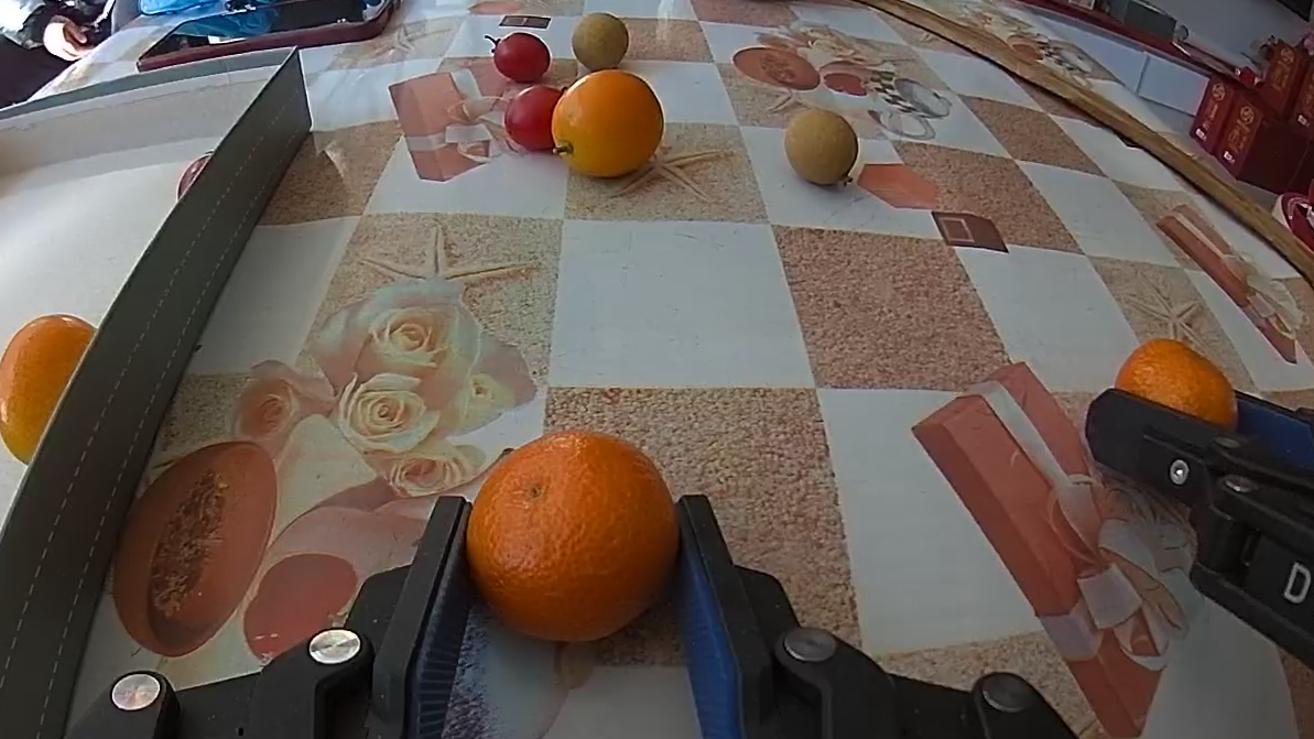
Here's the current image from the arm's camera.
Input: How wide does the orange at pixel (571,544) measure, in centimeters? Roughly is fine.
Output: 3 centimeters
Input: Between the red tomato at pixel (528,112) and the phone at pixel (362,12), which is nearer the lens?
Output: the red tomato
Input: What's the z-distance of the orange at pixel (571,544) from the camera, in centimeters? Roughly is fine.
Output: 10 centimeters
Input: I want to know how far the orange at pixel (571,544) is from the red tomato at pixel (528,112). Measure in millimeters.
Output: 164 millimeters
